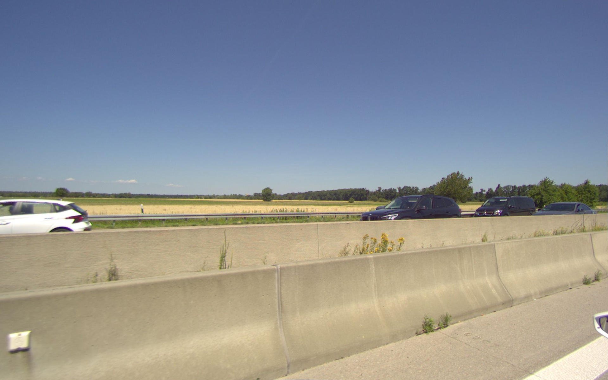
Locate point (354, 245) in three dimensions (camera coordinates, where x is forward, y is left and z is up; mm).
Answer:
(5934, -913, -976)

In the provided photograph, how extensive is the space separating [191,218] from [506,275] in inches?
888

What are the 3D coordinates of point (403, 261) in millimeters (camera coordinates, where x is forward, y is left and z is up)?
(3685, -1145, -785)

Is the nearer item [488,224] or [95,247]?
[95,247]

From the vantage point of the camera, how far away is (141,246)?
4.18 meters

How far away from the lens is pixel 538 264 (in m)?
5.18

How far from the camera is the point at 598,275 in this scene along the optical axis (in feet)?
19.3

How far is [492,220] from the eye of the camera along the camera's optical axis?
339 inches

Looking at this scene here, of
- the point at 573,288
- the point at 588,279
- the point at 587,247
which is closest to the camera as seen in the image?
the point at 573,288

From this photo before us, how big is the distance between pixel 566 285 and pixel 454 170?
70.5m

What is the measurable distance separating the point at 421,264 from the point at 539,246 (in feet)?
9.84

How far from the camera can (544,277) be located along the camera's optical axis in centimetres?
503

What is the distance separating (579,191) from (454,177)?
23.6 m

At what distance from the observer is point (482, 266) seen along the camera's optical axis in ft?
14.4

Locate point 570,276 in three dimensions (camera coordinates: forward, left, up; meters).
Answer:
(5.44, -4.61, -1.41)

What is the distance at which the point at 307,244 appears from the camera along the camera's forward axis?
5484mm

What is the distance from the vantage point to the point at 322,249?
5.63 m

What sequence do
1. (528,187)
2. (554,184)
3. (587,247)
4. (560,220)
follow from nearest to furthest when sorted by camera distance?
(587,247) → (560,220) → (528,187) → (554,184)

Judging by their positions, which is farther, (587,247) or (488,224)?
(488,224)

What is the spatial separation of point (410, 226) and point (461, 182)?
65.6 m

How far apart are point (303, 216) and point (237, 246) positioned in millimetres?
19937

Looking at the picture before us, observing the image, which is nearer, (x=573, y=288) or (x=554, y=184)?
(x=573, y=288)

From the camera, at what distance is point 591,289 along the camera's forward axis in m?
5.07
